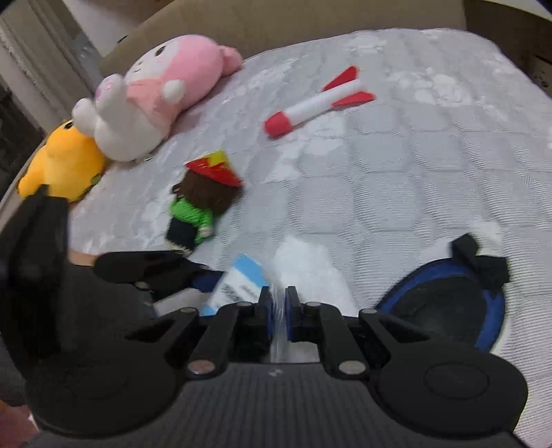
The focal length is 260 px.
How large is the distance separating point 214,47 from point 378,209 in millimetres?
575

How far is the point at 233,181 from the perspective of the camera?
296 millimetres

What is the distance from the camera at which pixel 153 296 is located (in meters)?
0.152

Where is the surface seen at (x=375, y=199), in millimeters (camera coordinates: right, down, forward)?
(97, -33, 244)

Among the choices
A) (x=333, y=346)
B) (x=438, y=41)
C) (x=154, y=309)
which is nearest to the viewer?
(x=333, y=346)

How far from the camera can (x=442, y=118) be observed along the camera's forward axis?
0.882ft

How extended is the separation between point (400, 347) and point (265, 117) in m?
0.424

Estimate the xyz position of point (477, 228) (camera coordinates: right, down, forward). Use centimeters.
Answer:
(18.3, -0.3, 18.5)

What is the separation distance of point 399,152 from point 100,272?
1.021ft

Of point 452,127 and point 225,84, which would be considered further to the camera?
point 225,84

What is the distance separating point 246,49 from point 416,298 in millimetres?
875

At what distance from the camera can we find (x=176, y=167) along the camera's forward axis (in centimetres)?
42.8

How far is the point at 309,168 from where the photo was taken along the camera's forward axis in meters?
0.300

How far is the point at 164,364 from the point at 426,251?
213mm

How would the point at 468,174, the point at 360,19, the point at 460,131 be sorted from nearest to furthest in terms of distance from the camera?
the point at 468,174
the point at 460,131
the point at 360,19

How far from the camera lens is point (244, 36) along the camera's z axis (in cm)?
66.2

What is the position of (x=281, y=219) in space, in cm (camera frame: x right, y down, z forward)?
(0.3, -1.4, 27.4)

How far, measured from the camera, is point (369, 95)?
332 millimetres

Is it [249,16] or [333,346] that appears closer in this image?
[333,346]

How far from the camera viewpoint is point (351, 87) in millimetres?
329

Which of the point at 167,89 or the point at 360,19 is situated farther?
the point at 360,19

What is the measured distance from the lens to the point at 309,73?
0.461 metres

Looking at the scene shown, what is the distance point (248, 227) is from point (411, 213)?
6.77 inches
